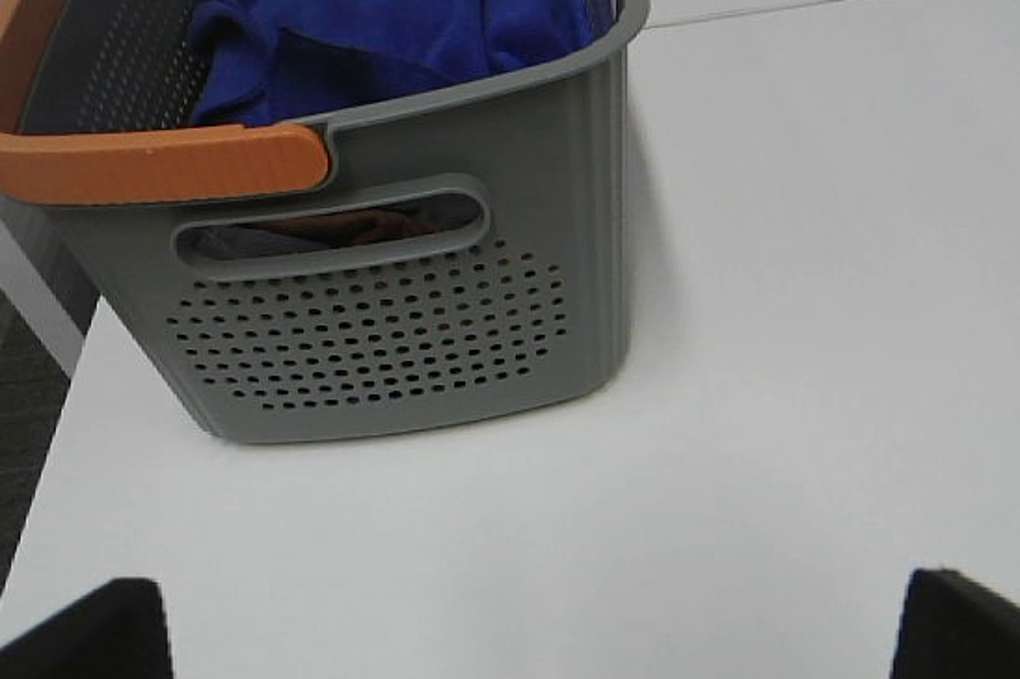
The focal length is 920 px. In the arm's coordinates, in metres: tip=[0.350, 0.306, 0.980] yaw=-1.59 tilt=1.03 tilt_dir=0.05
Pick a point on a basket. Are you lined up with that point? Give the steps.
Basket: at (408, 328)
Where the gripper would land if lowered straight down: below the picture
Gap right in the picture ≈ -0.069 m
Gap up in the picture ≈ 0.218 m
Picture right, in the arm's axes = (cos(yaw), sin(yaw)) = (cos(-1.59), sin(-1.59)) = (-0.019, -1.000)
Picture up, in the arm's axes = (-sin(yaw), cos(yaw)) = (1.000, -0.019)
Move = gap right × picture right + gap up × picture up = -0.069 × (-0.019, -1.000) + 0.218 × (1.000, -0.019) = (0.219, 0.065) m
Goal = tip + move = (0.350, 0.306) + (0.219, 0.065) = (0.569, 0.371) m
Length of the move = √(0.219² + 0.065²) = 0.228 m
Lined up (within 0.02 m)? 0.228 ≥ 0.02, so no
